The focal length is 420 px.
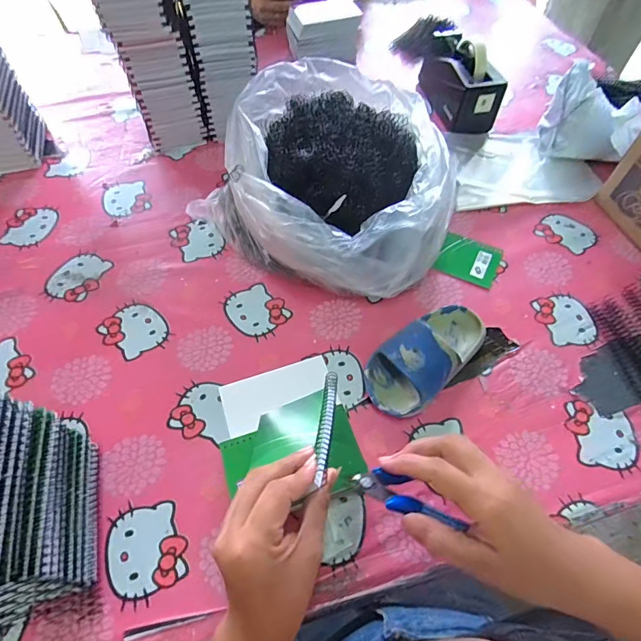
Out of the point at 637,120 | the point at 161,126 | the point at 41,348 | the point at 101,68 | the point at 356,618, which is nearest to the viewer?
the point at 356,618

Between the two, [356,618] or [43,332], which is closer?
[356,618]

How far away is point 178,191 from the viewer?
26.91 inches

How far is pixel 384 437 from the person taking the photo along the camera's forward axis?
1.510ft

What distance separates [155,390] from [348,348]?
23.7 centimetres

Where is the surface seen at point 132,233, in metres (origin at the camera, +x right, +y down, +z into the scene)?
(-0.283, -0.131, 0.630)

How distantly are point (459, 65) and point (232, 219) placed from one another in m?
0.491

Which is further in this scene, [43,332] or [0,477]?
[43,332]

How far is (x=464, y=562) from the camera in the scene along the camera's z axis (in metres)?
0.265

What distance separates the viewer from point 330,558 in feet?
1.317

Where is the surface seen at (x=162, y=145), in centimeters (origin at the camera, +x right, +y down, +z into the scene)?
(-27.4, -30.4, 72.6)

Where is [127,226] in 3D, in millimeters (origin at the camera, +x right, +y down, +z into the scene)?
(-296, -145, 640)

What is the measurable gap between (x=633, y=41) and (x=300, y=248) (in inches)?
88.73

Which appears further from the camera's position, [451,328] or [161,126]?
[161,126]

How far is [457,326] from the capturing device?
530mm

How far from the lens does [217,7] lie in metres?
0.587

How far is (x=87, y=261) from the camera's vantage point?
1.967 feet

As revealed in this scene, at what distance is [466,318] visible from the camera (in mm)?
530

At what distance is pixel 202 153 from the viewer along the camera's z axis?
0.737m

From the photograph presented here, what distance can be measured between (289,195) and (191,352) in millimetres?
227

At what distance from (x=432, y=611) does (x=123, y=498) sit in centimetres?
31.8

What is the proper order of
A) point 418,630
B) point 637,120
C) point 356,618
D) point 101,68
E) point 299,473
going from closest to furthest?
point 299,473
point 418,630
point 356,618
point 637,120
point 101,68

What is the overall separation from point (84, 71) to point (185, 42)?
0.425 metres
